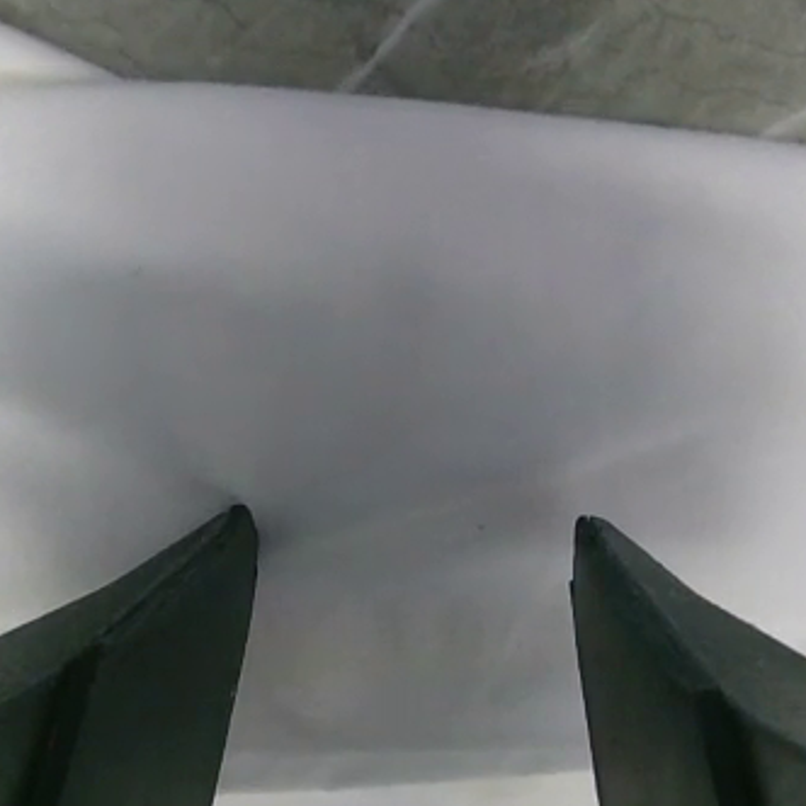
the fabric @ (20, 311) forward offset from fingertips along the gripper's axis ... 0.010 m
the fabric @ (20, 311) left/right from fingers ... left 0.051 m
